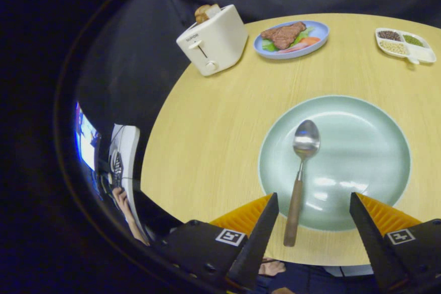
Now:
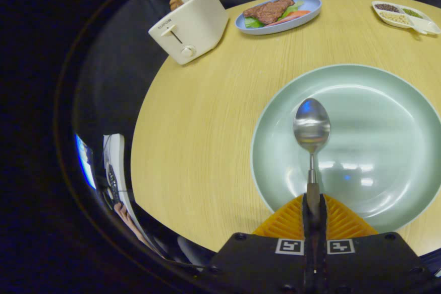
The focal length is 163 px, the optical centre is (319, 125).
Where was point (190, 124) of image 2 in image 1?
[209, 130]
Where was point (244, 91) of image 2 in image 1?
[257, 109]
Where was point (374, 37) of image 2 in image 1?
[371, 68]
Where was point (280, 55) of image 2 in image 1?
[289, 81]
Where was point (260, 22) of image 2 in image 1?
[275, 46]
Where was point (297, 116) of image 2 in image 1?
[296, 133]
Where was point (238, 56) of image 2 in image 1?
[254, 77]
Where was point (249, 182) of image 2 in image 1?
[254, 180]
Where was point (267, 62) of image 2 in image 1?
[278, 87]
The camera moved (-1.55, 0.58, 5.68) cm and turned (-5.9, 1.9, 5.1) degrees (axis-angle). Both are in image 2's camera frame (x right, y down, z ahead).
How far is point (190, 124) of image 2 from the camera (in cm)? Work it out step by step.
In image 1: (209, 130)
Lens distortion: too large to triangulate
Estimated depth ~ 19.9 cm
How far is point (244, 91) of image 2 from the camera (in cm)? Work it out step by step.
In image 1: (257, 109)
Lens distortion: too large to triangulate
Estimated depth ~ 21.3 cm
